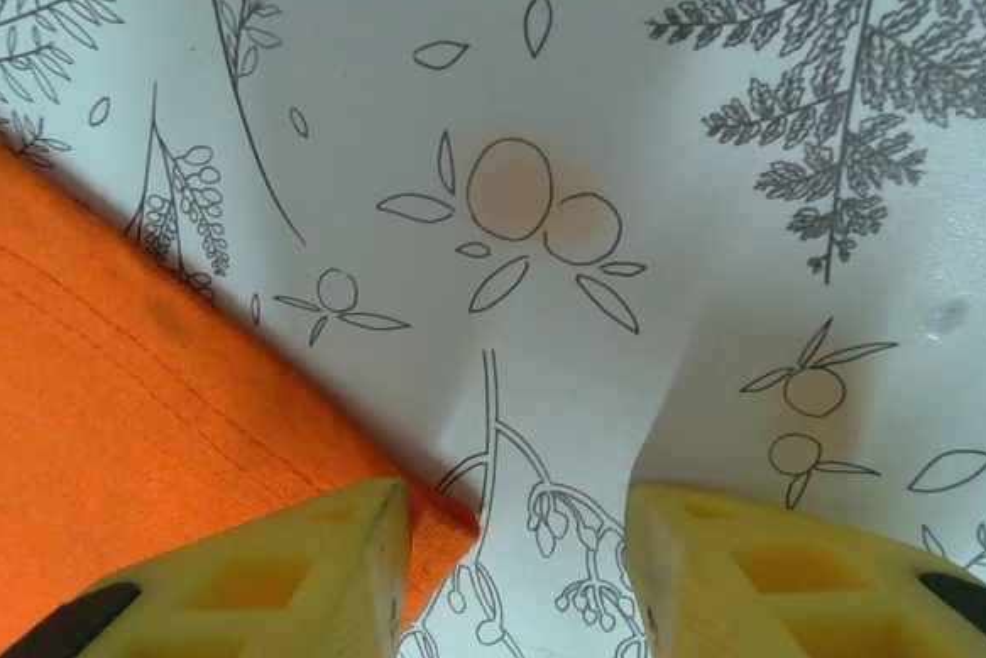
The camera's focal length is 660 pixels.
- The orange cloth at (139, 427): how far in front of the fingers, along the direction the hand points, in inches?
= 0.7
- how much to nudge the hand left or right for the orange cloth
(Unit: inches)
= 2.5 left
